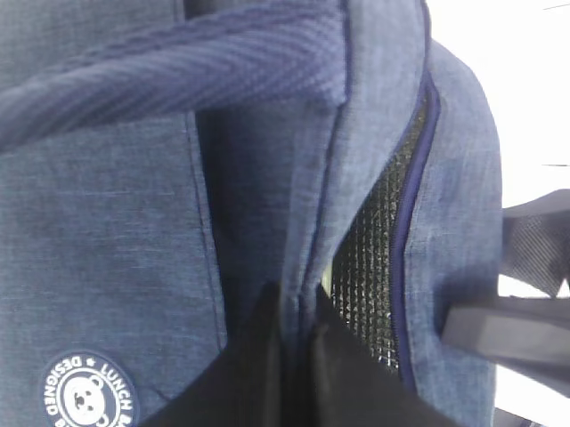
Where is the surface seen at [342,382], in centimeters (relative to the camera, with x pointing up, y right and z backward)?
(-3.0, 1.0, -7.3)

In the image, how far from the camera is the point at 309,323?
95 millimetres

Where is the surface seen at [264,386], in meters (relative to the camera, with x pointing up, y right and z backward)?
(-0.030, -0.003, -0.071)

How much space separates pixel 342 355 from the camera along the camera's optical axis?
0.268 ft

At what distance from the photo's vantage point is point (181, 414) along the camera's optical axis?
63 mm

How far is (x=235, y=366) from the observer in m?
0.078

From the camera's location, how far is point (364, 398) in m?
0.068

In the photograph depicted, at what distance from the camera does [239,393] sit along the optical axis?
0.227 feet

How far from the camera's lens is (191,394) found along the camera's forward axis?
0.069 m

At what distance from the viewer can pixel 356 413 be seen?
0.063 m

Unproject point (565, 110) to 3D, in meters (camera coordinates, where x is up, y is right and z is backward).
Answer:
(0.129, 0.409, -0.644)

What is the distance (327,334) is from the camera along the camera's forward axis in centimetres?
8.9
